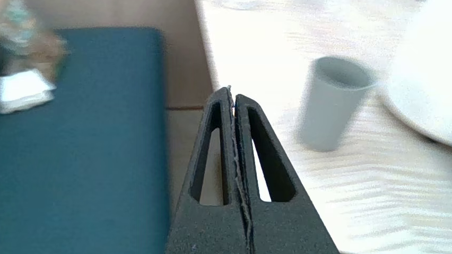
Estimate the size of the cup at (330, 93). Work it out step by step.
Real span ≈ 12.7 cm
Edge pixels: (302, 141), (352, 59)
Apparent span = √((352 - 302)² + (141 - 59)²) = 96 px
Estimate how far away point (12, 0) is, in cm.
110.4
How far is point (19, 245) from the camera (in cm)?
70.6
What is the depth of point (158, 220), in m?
0.767
